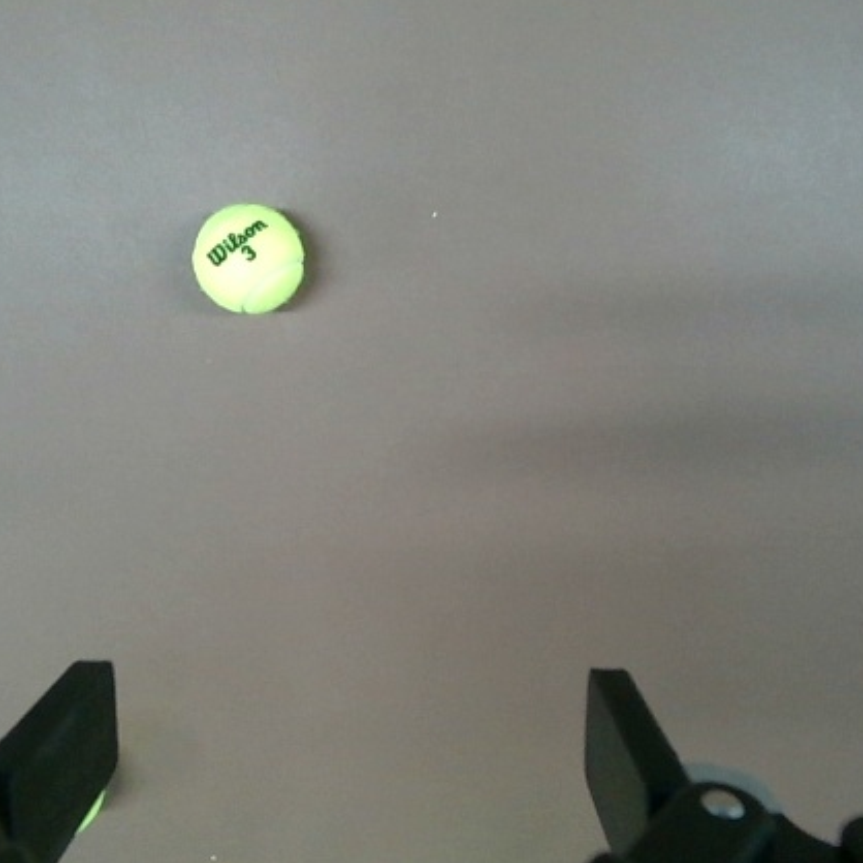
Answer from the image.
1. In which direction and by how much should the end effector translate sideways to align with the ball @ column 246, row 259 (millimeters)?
84 millimeters left.
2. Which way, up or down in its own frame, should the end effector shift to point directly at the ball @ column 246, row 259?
Up.
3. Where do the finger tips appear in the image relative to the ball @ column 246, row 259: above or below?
Below.
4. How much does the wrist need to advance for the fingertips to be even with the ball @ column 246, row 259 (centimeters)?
Approximately 32.6 centimeters.
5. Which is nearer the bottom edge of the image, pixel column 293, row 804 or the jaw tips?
Pixel column 293, row 804.
